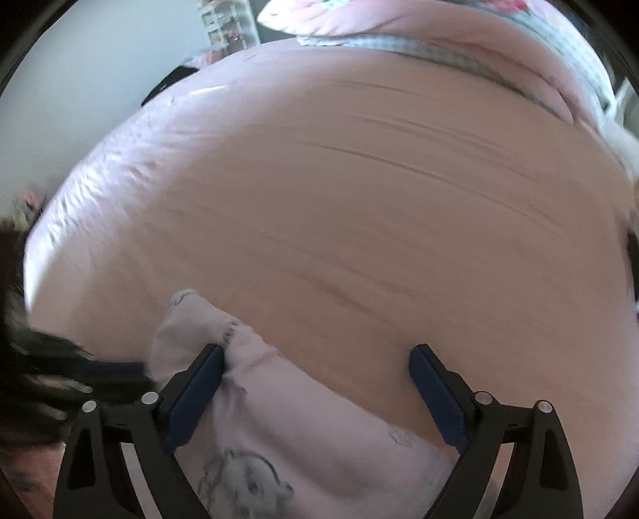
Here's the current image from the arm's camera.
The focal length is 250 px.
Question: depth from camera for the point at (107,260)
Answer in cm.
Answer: 22.1 centimeters.

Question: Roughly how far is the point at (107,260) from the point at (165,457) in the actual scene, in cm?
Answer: 29.5 centimeters.

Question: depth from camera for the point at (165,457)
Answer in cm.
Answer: 3.9 centimeters.

